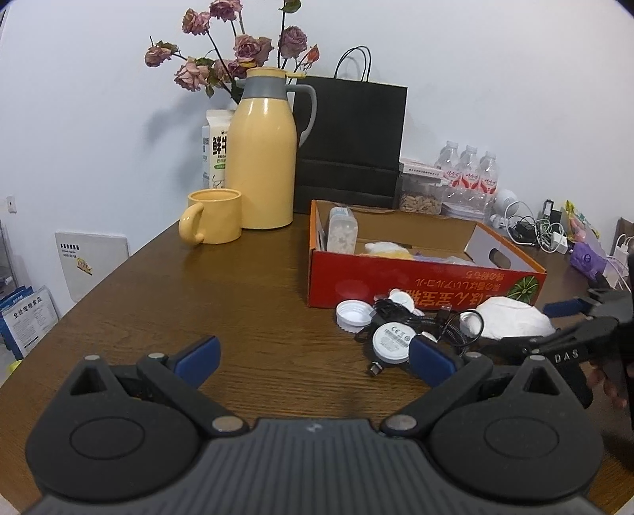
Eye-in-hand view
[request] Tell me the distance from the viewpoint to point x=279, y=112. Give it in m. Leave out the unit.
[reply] 0.491
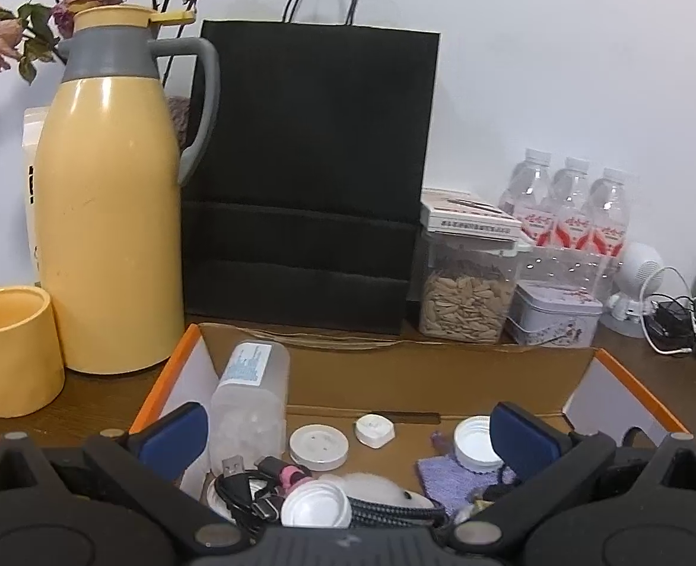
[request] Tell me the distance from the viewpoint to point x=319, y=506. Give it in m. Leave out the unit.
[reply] 0.171
